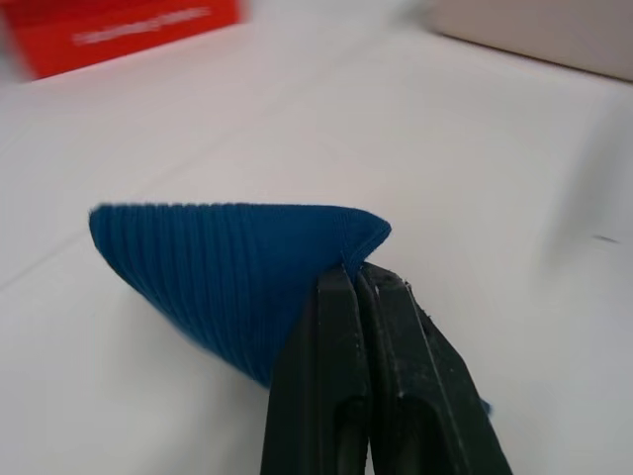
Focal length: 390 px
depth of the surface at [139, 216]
10.5cm.
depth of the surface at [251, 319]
10.3cm.
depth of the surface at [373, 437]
6.3cm.
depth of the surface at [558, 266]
18.8cm.
